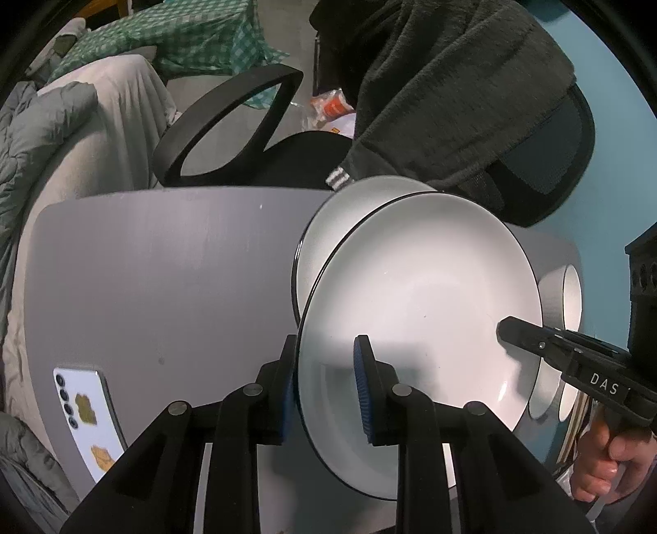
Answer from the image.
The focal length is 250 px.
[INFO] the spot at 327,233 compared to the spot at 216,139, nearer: the spot at 327,233
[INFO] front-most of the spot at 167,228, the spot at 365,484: the spot at 365,484
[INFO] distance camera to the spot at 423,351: 128 mm
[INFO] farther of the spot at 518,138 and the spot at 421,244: the spot at 518,138
